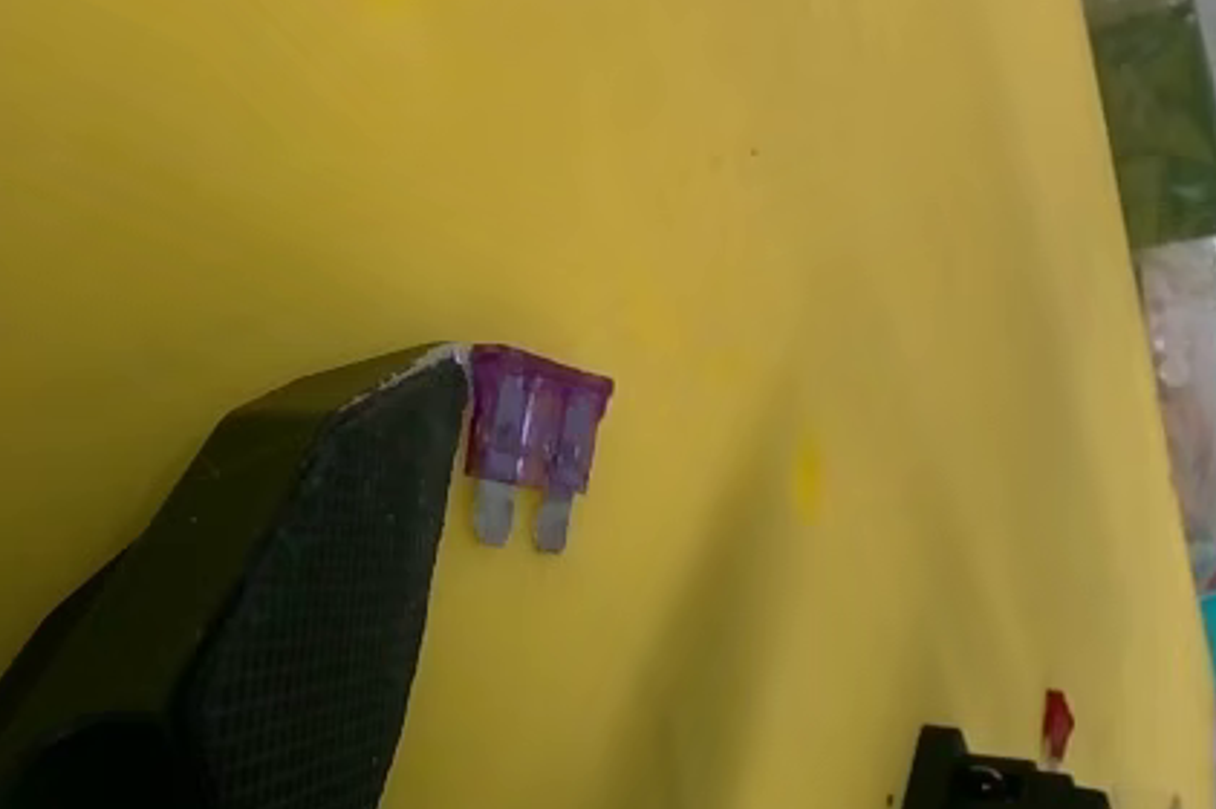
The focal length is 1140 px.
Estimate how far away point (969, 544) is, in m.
0.257
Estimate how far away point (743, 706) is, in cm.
15.4
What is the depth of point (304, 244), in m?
0.094
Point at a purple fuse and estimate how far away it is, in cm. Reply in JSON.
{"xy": [535, 417], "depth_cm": 11.4}
